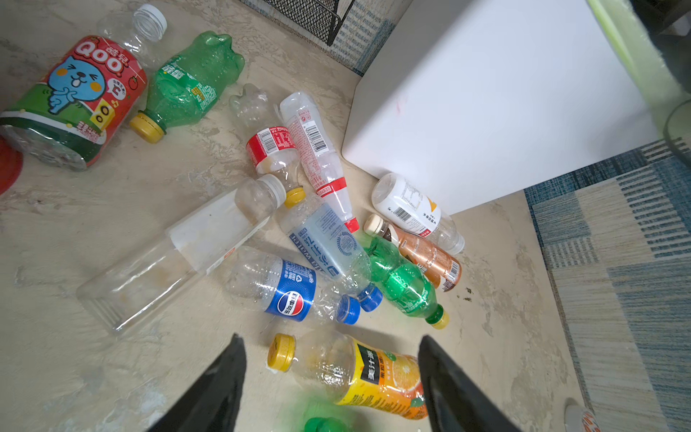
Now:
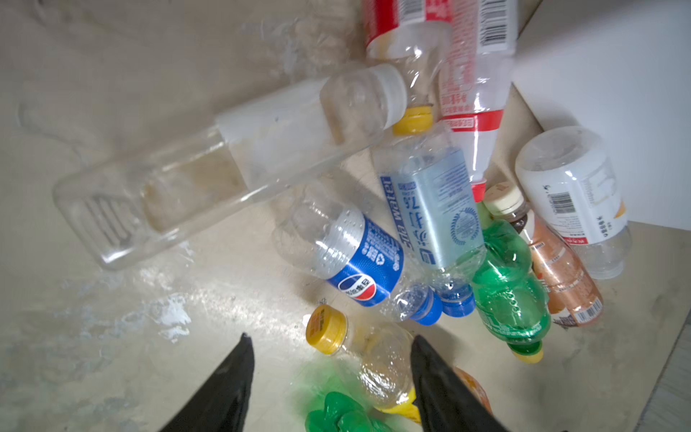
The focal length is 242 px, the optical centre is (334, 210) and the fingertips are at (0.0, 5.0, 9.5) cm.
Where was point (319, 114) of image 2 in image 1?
[237, 212]
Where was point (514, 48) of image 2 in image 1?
[333, 148]
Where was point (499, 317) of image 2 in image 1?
[402, 298]
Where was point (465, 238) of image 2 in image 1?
[350, 250]
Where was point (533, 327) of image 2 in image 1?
[422, 293]
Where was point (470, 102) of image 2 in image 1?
[324, 178]
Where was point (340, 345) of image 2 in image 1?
[292, 358]
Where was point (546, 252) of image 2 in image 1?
[409, 245]
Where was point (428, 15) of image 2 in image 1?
[279, 147]
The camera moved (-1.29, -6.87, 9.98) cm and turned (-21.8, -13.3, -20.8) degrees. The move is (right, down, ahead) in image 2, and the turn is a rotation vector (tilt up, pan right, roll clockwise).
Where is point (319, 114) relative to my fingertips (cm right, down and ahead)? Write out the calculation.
Match in image 1: (237, 212)
Lens distortion: small, but non-square pixels can throw off triangulation
Depth ≈ 14.1 cm
Right of the camera ≈ -0.9 cm
Down from the camera ≈ -5.2 cm
Offset = (right, down, depth) − fingertips = (-0.9, -5.2, 14.1) − (0.0, 5.0, 9.5) = (-0.9, -10.2, 4.6) cm
Between the fingers? no
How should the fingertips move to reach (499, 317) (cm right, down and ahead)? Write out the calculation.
Match in image 1: (402, 298)
Lens distortion: small
Corrected for the turn = (402, 298) rotated by (21.8, 13.3, 20.8) degrees = (438, 235)
Shift in y = 235 − 317 = -82 px
Pixels from centre = 235 − 210 = 25 px
Depth = (focal length × move down − pixels from centre × move ahead) ÷ shift = (242 × (-6.87) − 25 × 9.98) ÷ (-82) = (-1662.54 − 249.5) ÷ (-82) = -1912.04 ÷ (-82) = 23.3 cm
Right of the camera ≈ 15.9 cm
Down from the camera ≈ 9.7 cm
Offset = (right, down, depth) − fingertips = (15.9, 9.7, 23.3) − (0.0, 5.0, 9.5) = (15.9, 4.7, 13.8) cm
Between the fingers? no
